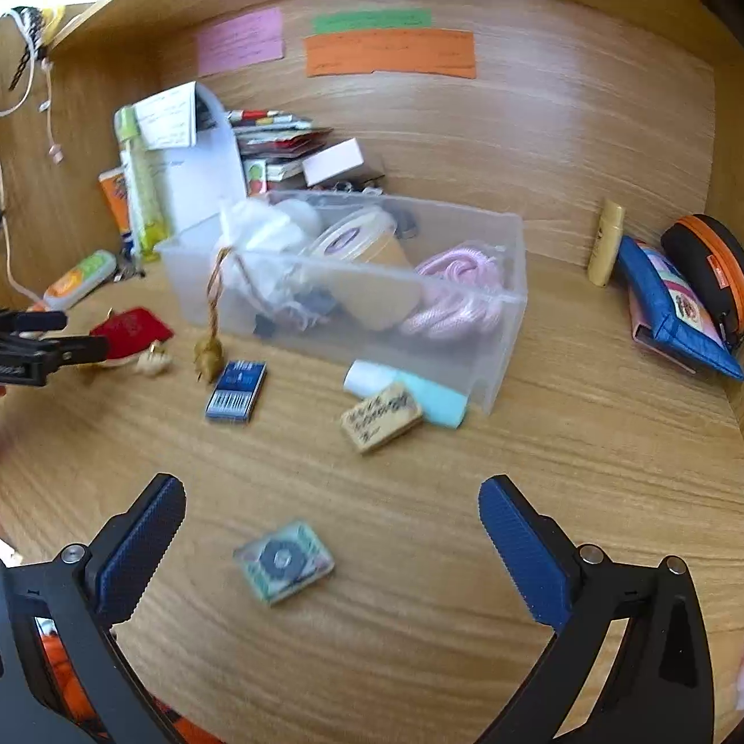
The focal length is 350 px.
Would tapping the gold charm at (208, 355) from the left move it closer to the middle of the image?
yes
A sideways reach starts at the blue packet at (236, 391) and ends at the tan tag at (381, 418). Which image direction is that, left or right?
right
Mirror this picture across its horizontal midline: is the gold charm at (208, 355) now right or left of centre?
left
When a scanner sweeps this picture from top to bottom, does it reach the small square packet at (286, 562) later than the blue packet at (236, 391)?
yes
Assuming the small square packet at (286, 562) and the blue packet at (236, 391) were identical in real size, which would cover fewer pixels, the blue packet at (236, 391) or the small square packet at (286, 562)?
the blue packet
